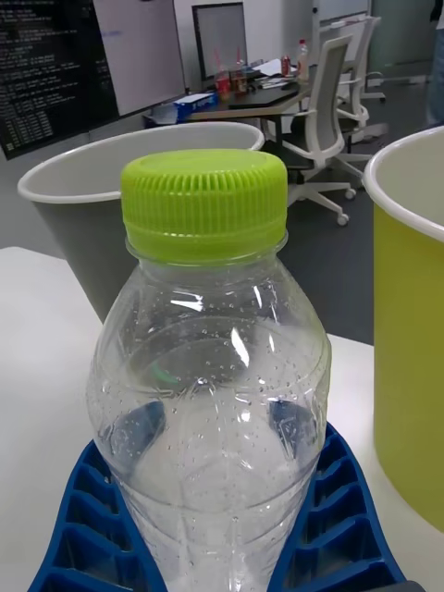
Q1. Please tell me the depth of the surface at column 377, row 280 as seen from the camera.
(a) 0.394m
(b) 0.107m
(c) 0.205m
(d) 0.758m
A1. c

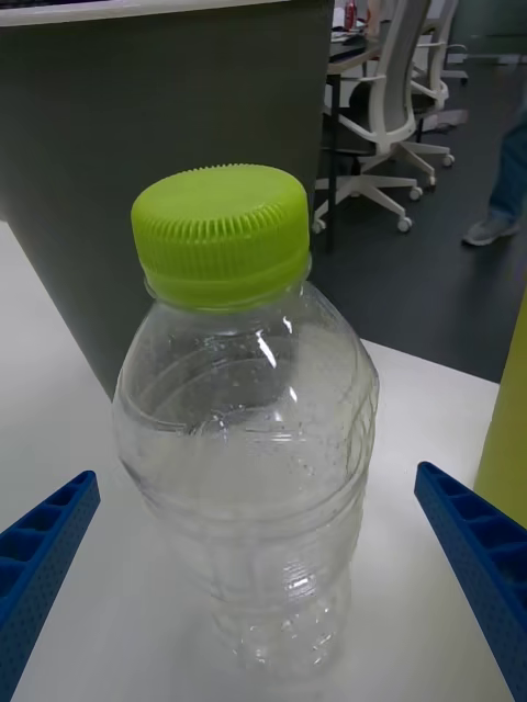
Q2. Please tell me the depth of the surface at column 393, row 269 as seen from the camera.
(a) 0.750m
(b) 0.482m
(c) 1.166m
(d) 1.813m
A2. d

